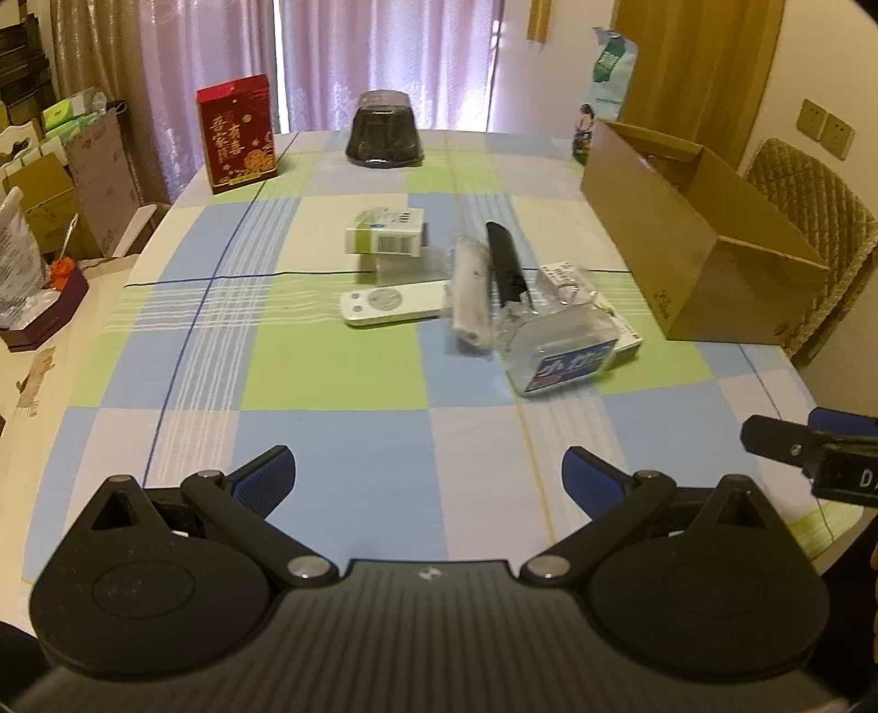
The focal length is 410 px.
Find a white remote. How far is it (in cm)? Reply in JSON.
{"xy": [370, 305], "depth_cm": 35.8}
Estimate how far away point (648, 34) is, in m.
0.559
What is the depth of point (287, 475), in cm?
12.5
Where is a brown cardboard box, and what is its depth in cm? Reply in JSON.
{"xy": [720, 266], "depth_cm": 30.0}
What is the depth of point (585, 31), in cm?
66.0
